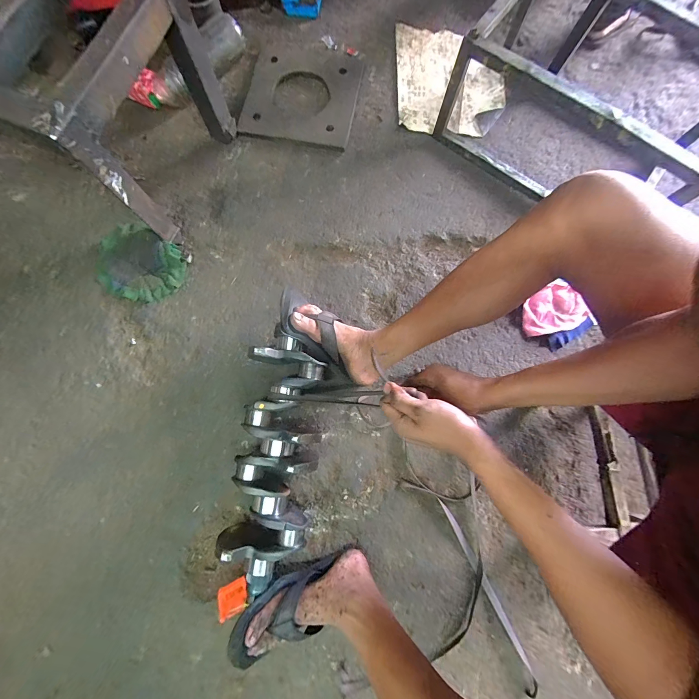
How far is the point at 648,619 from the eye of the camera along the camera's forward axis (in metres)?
0.230

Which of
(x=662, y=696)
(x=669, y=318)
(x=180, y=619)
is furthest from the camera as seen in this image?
(x=180, y=619)

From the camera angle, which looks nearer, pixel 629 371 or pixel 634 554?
pixel 629 371

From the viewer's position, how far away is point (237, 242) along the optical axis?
0.764 m

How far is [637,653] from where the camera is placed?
22.1 cm

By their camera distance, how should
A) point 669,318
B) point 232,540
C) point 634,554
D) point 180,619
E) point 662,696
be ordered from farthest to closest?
1. point 180,619
2. point 232,540
3. point 634,554
4. point 669,318
5. point 662,696

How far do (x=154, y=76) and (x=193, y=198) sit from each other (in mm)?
344

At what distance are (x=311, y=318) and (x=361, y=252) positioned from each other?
274 mm

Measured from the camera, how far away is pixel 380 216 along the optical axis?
2.597ft

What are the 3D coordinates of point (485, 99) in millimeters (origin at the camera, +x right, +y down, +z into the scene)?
(398, -732, 879)

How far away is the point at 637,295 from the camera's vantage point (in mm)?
385

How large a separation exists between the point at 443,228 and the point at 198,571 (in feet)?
3.178

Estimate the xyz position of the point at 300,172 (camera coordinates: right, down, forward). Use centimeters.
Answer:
(-13.2, -47.8, 80.8)

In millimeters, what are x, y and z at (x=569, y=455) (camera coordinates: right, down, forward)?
(495, 239, 676)

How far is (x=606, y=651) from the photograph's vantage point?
0.230 meters

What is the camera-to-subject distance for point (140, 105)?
0.813m

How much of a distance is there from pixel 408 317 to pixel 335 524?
0.457 m

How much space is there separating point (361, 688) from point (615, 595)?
22.72 inches

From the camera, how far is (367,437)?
2.174ft

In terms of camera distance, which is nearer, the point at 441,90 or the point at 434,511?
the point at 434,511

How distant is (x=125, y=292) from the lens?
2.355ft

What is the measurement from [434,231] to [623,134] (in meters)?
0.382
